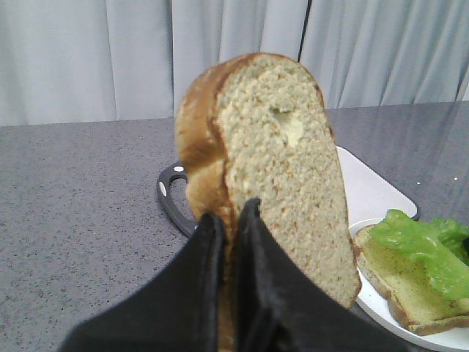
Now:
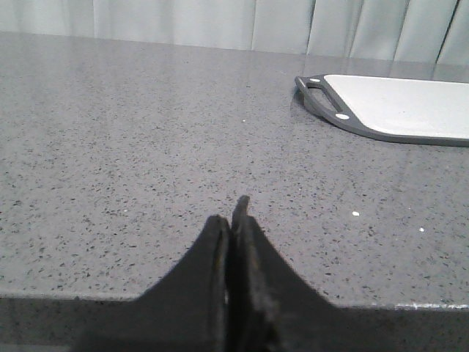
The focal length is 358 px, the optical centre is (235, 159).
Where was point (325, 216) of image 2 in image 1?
out of view
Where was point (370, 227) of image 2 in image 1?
out of view
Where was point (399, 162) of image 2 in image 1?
hidden
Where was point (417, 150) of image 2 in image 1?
hidden
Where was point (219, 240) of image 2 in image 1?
on the gripper
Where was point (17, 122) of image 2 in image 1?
out of view
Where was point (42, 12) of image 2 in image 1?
out of view
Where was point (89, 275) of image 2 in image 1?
out of view
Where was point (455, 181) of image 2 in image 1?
hidden
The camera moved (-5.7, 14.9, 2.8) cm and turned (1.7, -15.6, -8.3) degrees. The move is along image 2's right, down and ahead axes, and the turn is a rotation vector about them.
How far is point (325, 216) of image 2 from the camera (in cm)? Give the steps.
In image 1: out of view, so can't triangulate
Depth by eye ~ 25.1 cm
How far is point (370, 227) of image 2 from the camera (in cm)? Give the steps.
In image 1: out of view, so can't triangulate
Depth by eye ~ 24.4 cm
